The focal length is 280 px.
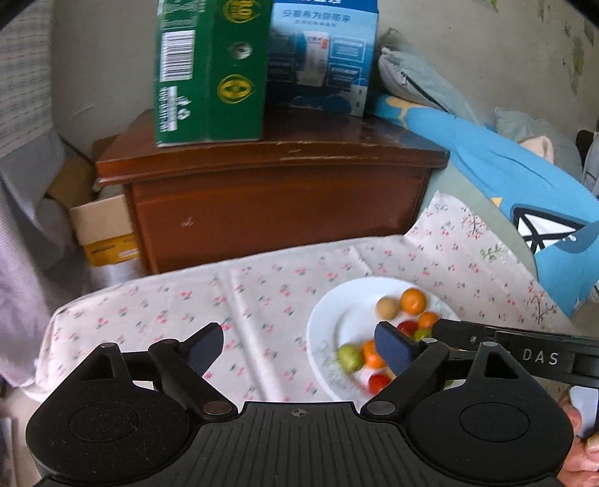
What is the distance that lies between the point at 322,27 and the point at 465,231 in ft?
1.484

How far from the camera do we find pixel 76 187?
41.7 cm

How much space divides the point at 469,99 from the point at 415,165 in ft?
2.426

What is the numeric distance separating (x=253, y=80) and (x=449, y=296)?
0.384m

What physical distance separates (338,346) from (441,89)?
48.4 centimetres

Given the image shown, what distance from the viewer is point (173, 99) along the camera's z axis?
0.737ft

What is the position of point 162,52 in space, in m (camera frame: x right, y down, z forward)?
(-0.133, -0.199, 0.190)

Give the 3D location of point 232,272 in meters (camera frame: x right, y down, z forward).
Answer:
(-0.090, 0.018, 0.364)

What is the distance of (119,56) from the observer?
0.421 m

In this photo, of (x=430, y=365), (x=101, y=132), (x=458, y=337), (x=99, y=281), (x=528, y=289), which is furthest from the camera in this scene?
(x=101, y=132)

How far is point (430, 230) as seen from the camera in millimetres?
440

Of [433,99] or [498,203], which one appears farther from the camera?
[433,99]

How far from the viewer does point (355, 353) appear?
10.26 inches

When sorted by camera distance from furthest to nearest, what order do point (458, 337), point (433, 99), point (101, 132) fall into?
point (101, 132), point (433, 99), point (458, 337)

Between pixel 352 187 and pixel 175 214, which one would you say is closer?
pixel 175 214

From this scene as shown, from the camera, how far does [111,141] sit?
0.536 m

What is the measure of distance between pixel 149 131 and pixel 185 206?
0.134 metres

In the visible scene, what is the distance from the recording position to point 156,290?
32.3cm

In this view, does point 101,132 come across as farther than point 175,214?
Yes

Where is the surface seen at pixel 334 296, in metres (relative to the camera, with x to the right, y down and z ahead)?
(0.042, 0.047, 0.337)

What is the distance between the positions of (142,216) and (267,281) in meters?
0.180

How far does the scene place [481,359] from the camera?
75mm

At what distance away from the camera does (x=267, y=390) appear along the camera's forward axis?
0.247 metres
